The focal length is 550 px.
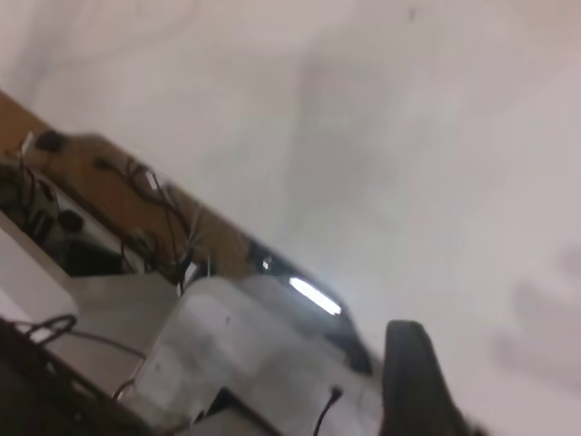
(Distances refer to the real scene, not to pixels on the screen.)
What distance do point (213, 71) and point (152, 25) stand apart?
3.74 inches

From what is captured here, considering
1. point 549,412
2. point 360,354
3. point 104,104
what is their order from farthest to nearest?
1. point 104,104
2. point 360,354
3. point 549,412

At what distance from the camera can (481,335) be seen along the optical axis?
0.419 meters

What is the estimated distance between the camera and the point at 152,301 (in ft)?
1.767

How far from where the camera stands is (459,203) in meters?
0.432

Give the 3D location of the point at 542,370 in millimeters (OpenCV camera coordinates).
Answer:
(184, 106, 400)

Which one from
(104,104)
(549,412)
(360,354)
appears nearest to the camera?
(549,412)

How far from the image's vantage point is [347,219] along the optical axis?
0.470 meters

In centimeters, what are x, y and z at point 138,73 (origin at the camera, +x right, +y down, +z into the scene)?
(-15.3, -15.6, 57.8)

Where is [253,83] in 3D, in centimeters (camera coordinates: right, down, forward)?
(-3.0, -13.1, 51.9)

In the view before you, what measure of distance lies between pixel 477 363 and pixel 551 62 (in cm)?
23.1

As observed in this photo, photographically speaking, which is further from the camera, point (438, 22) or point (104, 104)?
point (104, 104)

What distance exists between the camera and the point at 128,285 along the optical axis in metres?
0.552

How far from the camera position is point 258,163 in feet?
1.678

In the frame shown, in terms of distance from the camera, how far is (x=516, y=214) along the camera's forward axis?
414 millimetres

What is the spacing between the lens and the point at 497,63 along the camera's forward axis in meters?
0.428

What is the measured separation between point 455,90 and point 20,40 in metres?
0.509

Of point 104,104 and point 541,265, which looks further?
point 104,104

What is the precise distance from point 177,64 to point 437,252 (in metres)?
0.316

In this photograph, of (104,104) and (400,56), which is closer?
(400,56)

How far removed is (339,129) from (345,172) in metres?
0.038

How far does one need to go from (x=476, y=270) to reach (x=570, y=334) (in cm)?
7.7

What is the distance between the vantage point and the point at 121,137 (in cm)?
58.1
